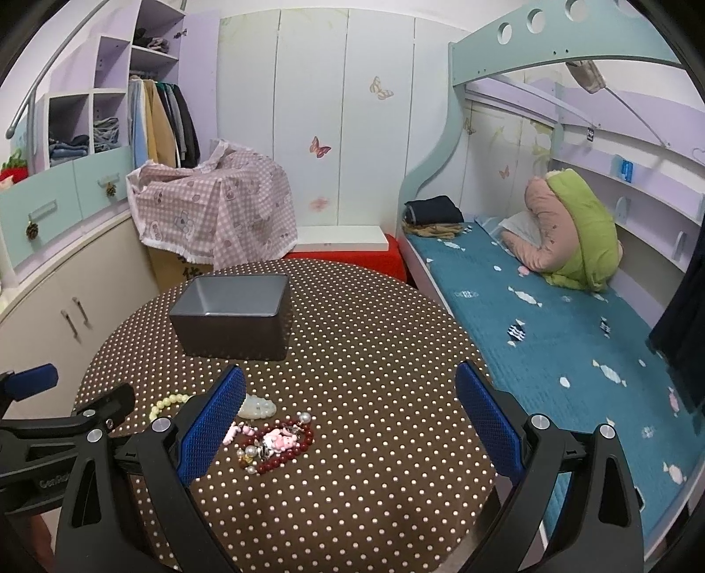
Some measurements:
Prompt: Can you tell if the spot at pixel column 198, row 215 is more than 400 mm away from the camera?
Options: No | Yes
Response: Yes

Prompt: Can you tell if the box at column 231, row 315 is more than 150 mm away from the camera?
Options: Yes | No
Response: Yes

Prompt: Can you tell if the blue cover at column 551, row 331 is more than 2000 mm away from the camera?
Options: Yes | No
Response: No

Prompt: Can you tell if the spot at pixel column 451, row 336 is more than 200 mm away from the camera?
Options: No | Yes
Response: Yes

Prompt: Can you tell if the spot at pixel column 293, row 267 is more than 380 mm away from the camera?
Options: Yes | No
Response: Yes

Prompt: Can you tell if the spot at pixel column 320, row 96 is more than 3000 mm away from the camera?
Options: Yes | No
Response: No

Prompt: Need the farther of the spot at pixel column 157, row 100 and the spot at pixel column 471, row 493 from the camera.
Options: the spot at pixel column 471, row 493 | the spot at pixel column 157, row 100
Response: the spot at pixel column 157, row 100

